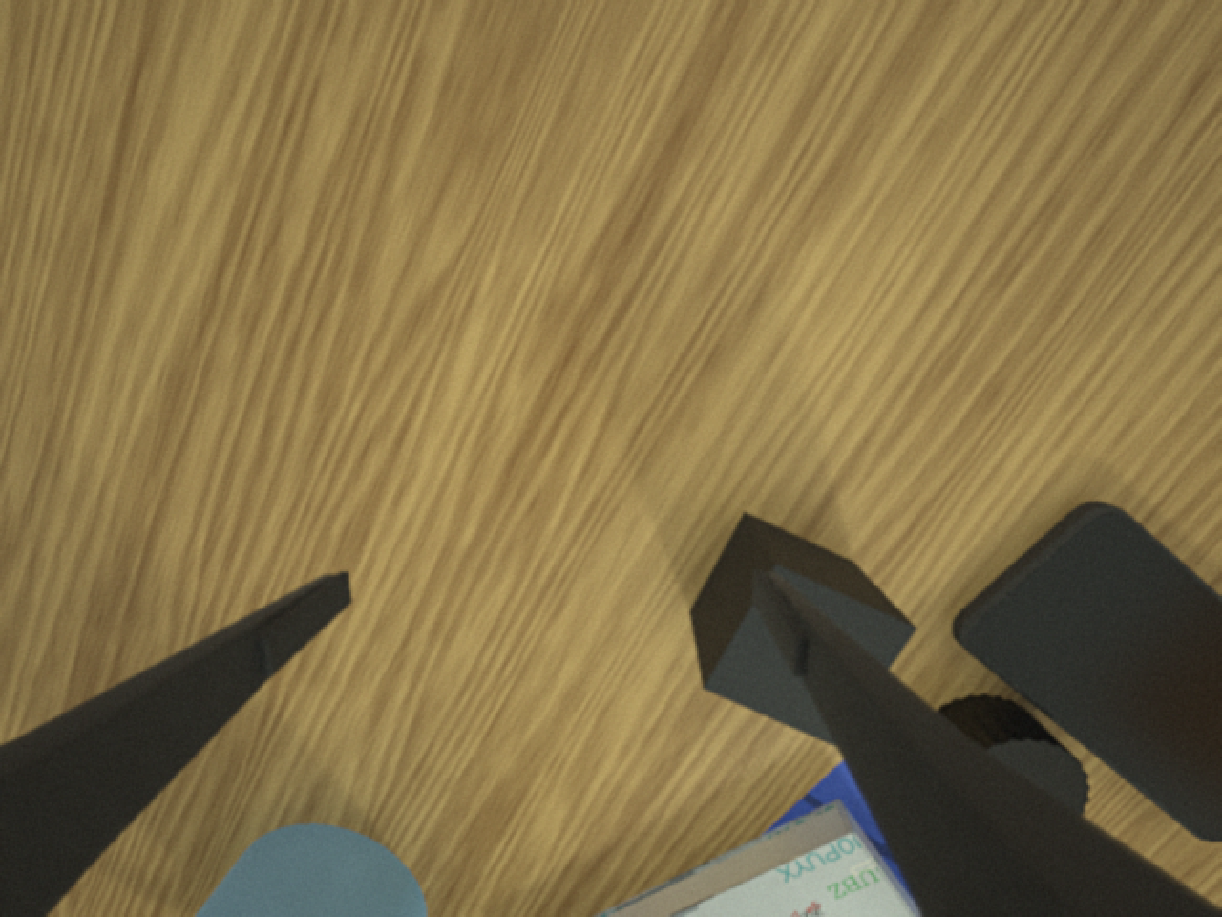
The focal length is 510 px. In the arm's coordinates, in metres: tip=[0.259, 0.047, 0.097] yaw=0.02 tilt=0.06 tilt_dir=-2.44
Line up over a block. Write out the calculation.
Block: at (745, 640)
Spot straight below the gripper: (579, 504)
Error right in the image ≈ 0.052 m
Error up in the image ≈ -0.025 m
Image right, in the arm's axes = (cos(yaw), sin(yaw)) = (cos(0.02), sin(0.02)) = (1.000, 0.020)
Image up, in the arm's axes = (-sin(yaw), cos(yaw)) = (-0.020, 1.000)
Move = error right × image right + error up × image up = 0.052 × (1.000, 0.020) + (-0.025) × (-0.020, 1.000) = (0.052, -0.024) m
Goal = tip + move = (0.259, 0.047) + (0.052, -0.024) = (0.311, 0.023) m
Length of the move = √(0.052² + (-0.024)²) = 0.057 m
Lined up already (within 0.02 m)? 0.057 ≥ 0.02, so no
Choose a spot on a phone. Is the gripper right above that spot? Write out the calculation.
Phone: at (1114, 656)
Spot straight below the gripper: (579, 504)
Error right in the image ≈ 0.186 m
Error up in the image ≈ -0.051 m
Image right, in the arm's axes = (cos(yaw), sin(yaw)) = (cos(0.02), sin(0.02)) = (1.000, 0.020)
Image up, in the arm's axes = (-sin(yaw), cos(yaw)) = (-0.020, 1.000)
Move = error right × image right + error up × image up = 0.186 × (1.000, 0.020) + (-0.051) × (-0.020, 1.000) = (0.187, -0.047) m
Goal = tip + move = (0.259, 0.047) + (0.187, -0.047) = (0.446, 0.000) m
Length of the move = √(0.187² + (-0.047)²) = 0.193 m
Lined up (within 0.02 m)? 0.193 ≥ 0.02, so no
